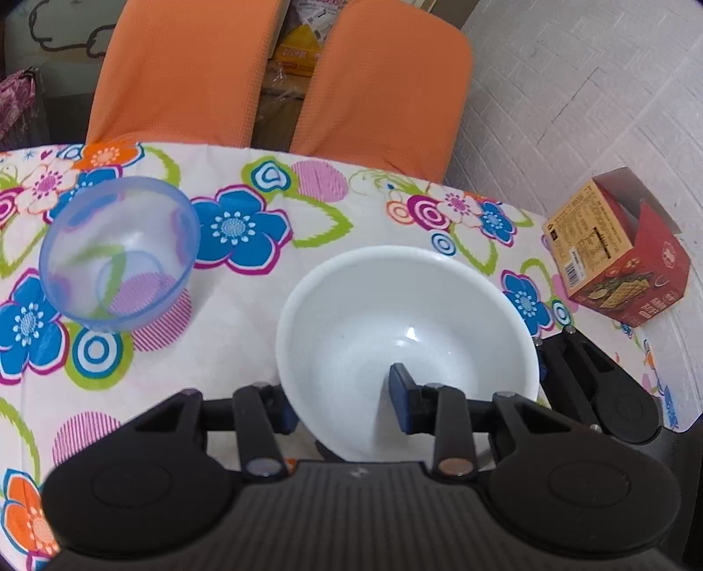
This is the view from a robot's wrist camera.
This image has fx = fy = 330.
Question: Work out how far the flowered tablecloth at x=272, y=307 is from the camera's viewpoint. Reply in plain English.
Answer: I'd say 7.9 in.

Question: Guess how far the white bowl at x=406, y=338 is from the lens. Reply in plain English.
Answer: It's about 6.5 in away.

Question: How far away does the spot at pixel x=499, y=281 sit from the point where this was shot? Reply in plain English.
Answer: I'd say 11.9 in.

Question: From the camera, how far is the spot at pixel x=332, y=164? Reply in plain English.
Answer: About 11.8 in.

Question: i need the depth for the spot at pixel x=260, y=19
Reply in plain English.
Answer: The camera is 16.5 in from the spot at pixel x=260, y=19.

Question: Could you check if the spot at pixel x=367, y=144 is closer to the camera than 20 in? Yes or no?
Answer: No.

Question: how far apart the white bowl at x=406, y=338 and the flowered tablecloth at x=272, y=307
Reply in plain English.
Answer: approx 3.4 in

